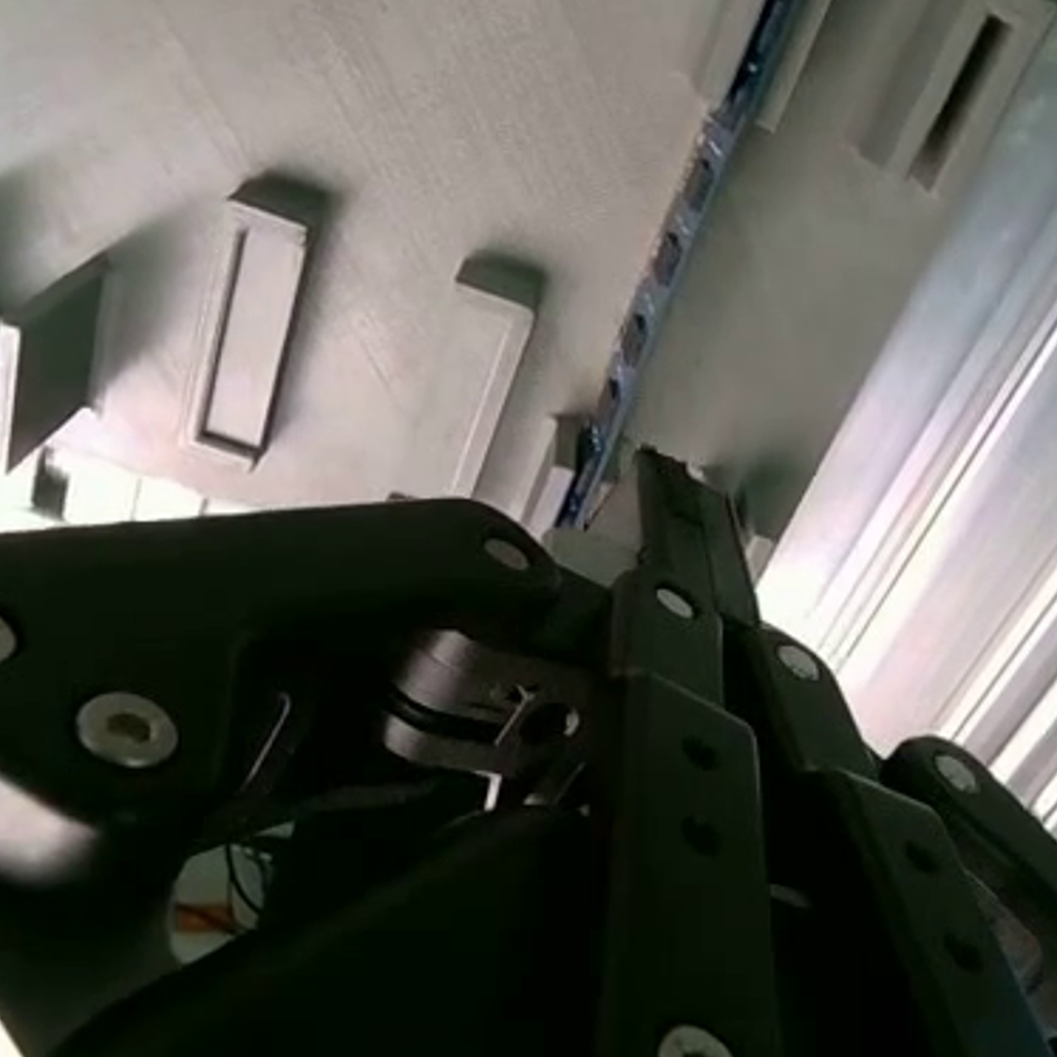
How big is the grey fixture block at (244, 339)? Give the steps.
Real size ≈ 6.0 cm
Edge pixels: (217, 455), (282, 179)
Apparent size = √((282 − 217)² + (455 − 179)²) = 284 px
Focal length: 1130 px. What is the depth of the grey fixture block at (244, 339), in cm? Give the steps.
Depth = focal length × real size / apparent size = 1130 × 6.0 / 284 = 23.9 cm
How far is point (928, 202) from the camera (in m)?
0.23
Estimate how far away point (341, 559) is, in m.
0.10
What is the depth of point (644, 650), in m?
0.11
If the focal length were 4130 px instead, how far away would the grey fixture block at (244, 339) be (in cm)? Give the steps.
Depth = focal length × real size / apparent size = 4130 × 6.0 / 284 = 87.3 cm
